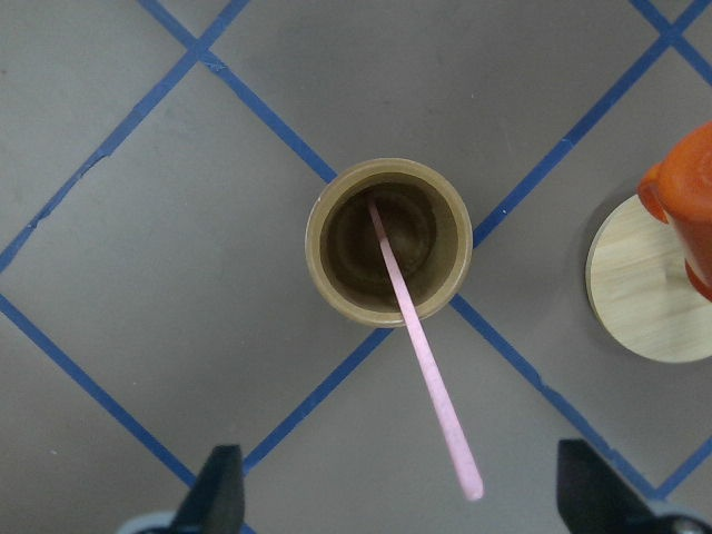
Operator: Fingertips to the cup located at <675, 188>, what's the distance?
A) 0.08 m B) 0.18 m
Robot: B)
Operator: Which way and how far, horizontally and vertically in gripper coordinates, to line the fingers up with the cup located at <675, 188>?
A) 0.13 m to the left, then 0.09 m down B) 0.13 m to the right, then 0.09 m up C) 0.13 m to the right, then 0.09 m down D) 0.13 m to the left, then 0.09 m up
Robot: B)
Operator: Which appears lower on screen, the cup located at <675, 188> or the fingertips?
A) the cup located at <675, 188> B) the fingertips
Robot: B)
